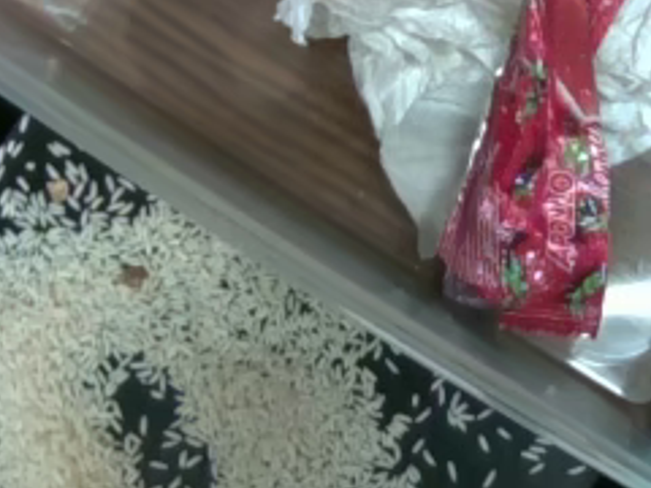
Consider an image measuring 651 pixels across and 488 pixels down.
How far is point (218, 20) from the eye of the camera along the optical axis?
335 millimetres

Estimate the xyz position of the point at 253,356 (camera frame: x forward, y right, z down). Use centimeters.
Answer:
(32.6, -2.5, 4.1)

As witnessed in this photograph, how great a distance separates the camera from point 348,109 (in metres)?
0.325

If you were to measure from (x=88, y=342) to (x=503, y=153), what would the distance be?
0.552 feet

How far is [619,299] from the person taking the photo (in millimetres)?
304

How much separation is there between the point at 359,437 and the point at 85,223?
0.410 ft

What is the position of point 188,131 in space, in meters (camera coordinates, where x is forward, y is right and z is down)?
(0.332, -0.047, -0.040)

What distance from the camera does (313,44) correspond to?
32.8cm

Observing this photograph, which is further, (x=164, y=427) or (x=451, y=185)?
(x=164, y=427)

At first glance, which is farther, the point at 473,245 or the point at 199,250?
the point at 199,250

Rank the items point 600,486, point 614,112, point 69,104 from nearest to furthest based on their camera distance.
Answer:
point 69,104
point 614,112
point 600,486

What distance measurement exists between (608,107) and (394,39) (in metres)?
0.069

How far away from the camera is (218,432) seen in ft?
1.073

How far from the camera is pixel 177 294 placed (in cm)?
33.1

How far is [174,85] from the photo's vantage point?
1.103 ft

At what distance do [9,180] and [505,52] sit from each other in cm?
18.6

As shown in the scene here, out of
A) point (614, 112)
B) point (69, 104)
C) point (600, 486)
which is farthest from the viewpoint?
point (600, 486)

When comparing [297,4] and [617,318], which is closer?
[297,4]

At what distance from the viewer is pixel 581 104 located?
0.830 feet

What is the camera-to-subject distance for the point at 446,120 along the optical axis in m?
0.278

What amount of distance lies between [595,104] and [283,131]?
0.391 feet

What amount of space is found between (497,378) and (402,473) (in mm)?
104

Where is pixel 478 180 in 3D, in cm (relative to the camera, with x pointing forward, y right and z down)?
(27.0, 4.8, -2.0)
